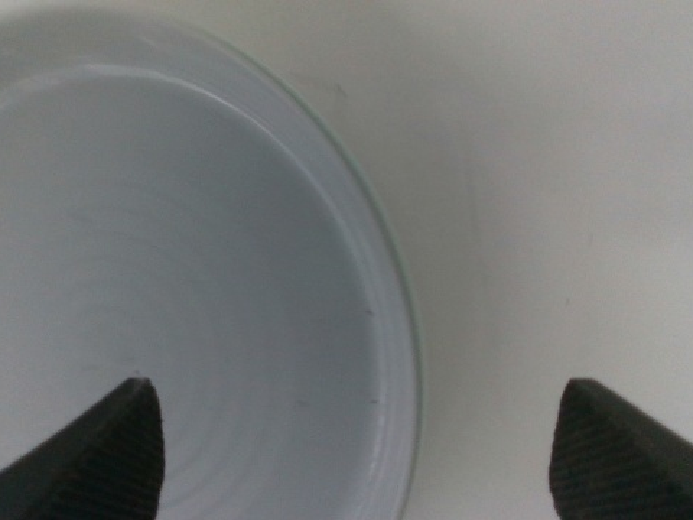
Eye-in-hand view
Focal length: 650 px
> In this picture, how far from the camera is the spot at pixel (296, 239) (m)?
The spot at pixel (296, 239) sits about 0.173 metres away.
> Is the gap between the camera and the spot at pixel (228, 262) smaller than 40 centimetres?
yep
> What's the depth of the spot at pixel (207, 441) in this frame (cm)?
The camera is 18.4 centimetres from the spot at pixel (207, 441).
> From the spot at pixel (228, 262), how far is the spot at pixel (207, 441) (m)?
My estimate is 0.052 metres.
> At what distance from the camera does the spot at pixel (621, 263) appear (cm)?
Estimated at 15.6 centimetres.
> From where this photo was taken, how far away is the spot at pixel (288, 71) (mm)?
I'd estimate 170 millimetres.
